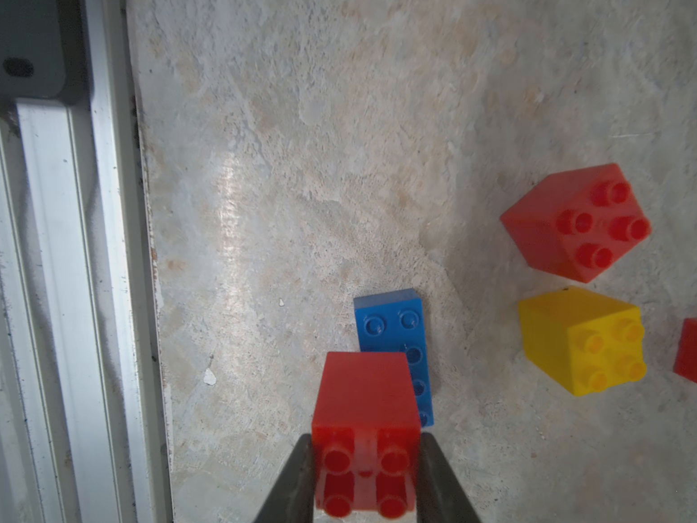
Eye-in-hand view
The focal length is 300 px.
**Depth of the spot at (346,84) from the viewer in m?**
around 0.143 m

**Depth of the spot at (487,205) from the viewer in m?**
around 0.151 m

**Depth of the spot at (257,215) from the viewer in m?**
around 0.152 m

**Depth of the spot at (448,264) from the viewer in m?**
around 0.156 m

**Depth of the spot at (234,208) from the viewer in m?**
around 0.152 m

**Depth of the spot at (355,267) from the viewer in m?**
around 0.156 m

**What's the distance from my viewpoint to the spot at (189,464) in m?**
around 0.174 m

